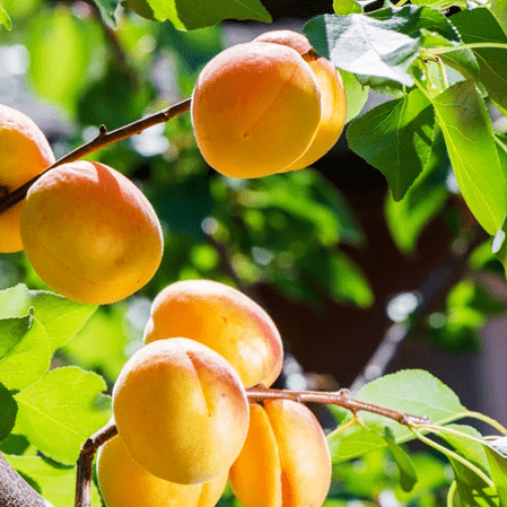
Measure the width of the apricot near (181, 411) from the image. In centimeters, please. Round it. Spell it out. four centimetres
